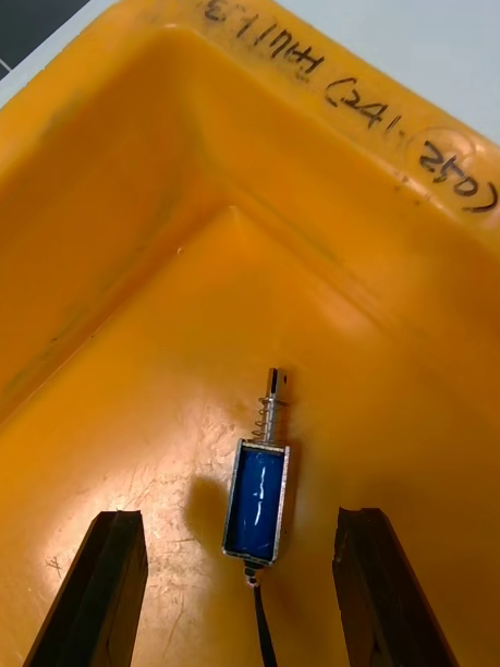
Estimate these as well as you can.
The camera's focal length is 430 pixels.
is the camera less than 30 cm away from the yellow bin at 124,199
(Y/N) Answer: Y.
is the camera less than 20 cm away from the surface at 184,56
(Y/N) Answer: Y.
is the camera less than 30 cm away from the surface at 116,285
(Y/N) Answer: Y.
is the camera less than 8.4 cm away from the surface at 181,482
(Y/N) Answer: N.
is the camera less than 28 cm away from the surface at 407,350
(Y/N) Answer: Y.
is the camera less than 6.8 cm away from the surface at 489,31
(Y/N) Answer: N.
